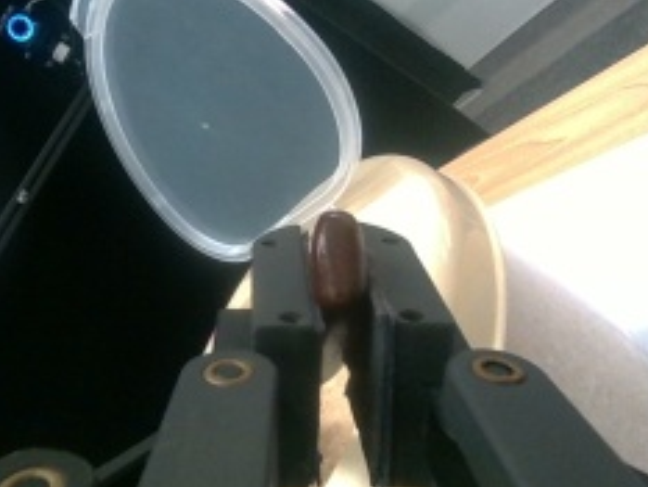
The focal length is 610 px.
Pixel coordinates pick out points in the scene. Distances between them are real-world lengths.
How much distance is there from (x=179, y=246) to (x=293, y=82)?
48.39 inches

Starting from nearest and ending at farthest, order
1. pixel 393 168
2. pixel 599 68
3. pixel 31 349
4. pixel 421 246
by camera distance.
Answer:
pixel 421 246 → pixel 393 168 → pixel 31 349 → pixel 599 68

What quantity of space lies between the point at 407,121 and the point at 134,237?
107.9 centimetres

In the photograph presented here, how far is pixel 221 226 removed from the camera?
313 millimetres

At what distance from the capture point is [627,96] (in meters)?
0.41

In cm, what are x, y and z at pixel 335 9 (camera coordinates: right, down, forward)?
(3.2, -75.9, 196.9)

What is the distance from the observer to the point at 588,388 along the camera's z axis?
196mm

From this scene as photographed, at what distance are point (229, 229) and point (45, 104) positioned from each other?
1.22 metres

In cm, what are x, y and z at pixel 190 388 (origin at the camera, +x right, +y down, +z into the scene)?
(-1.5, 1.6, 6.7)

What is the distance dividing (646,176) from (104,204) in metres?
1.19

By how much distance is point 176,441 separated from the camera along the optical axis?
0.06 metres

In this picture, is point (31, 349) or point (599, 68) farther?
point (599, 68)

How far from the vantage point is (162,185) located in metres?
0.32

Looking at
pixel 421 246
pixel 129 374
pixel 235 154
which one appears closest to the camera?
pixel 421 246

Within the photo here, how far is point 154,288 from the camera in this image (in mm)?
1330

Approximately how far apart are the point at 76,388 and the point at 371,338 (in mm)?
1242

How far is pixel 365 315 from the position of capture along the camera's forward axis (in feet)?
0.29

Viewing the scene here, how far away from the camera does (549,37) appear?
1964mm

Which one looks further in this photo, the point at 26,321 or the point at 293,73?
the point at 26,321

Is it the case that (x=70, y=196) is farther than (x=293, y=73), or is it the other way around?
(x=70, y=196)

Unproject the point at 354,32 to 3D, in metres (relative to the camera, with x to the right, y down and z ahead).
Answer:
(0.097, -0.702, 2.017)

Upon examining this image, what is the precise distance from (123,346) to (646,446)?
119.3 centimetres

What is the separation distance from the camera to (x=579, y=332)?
0.21m
